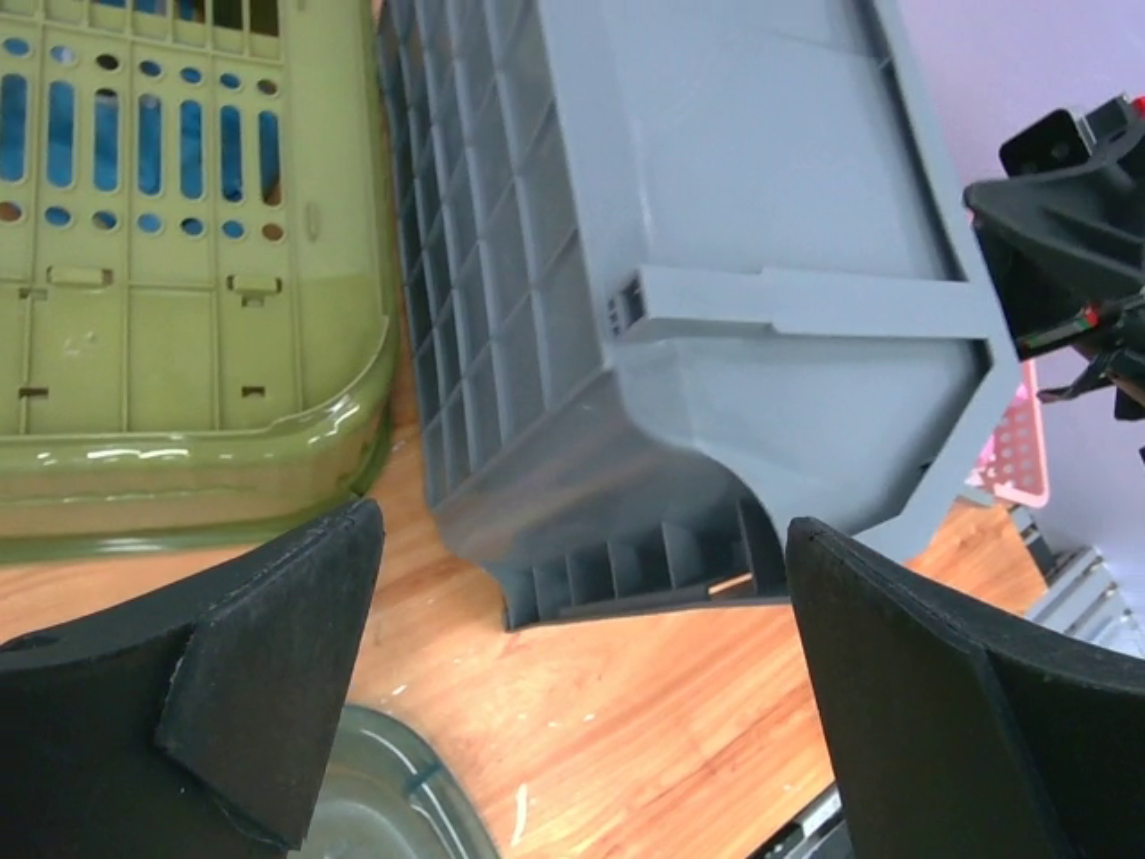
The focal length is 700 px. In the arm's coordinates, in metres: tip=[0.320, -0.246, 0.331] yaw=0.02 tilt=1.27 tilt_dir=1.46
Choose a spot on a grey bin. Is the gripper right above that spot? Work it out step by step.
Grey bin: at (705, 314)
Where the gripper would land: (381, 637)
Gap right in the image ≈ 0.042 m
Gap up in the image ≈ 0.069 m
Image right, in the arm's axes = (cos(yaw), sin(yaw)) = (cos(0.02), sin(0.02)) = (1.000, 0.020)
Image up, in the arm's axes = (-sin(yaw), cos(yaw)) = (-0.020, 1.000)
Move = gap right × image right + gap up × image up = 0.042 × (1.000, 0.020) + 0.069 × (-0.020, 1.000) = (0.041, 0.070) m
Target = tip + move = (0.320, -0.246) + (0.041, 0.070) = (0.361, -0.176) m
Length of the move = √(0.041² + 0.070²) = 0.081 m
Lined up (within 0.02 m)? 0.081 ≥ 0.02, so no
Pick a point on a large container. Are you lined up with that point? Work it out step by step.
Large container: at (201, 339)
Where the gripper would land: (381, 637)
Gap right in the image ≈ -0.107 m
Gap up in the image ≈ 0.100 m
Image right, in the arm's axes = (cos(yaw), sin(yaw)) = (cos(0.02), sin(0.02)) = (1.000, 0.020)
Image up, in the arm's axes = (-sin(yaw), cos(yaw)) = (-0.020, 1.000)
Move = gap right × image right + gap up × image up = -0.107 × (1.000, 0.020) + 0.100 × (-0.020, 1.000) = (-0.109, 0.098) m
Target = tip + move = (0.320, -0.246) + (-0.109, 0.098) = (0.211, -0.148) m
Length of the move = √((-0.109)² + 0.098²) = 0.147 m
Lined up (within 0.02 m)? 0.147 ≥ 0.02, so no
